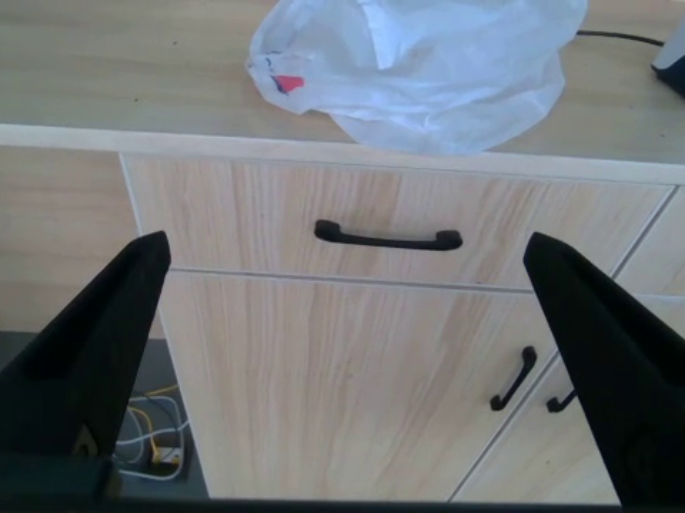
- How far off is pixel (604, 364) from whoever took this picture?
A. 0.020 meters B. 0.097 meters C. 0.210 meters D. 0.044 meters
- B
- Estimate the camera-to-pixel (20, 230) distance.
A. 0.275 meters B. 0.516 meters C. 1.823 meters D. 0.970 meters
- D
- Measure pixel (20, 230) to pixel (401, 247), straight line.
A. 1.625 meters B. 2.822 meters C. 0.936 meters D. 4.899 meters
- C
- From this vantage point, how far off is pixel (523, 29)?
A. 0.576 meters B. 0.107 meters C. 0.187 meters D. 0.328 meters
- D
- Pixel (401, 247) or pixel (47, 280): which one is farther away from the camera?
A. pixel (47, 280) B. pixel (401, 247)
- A
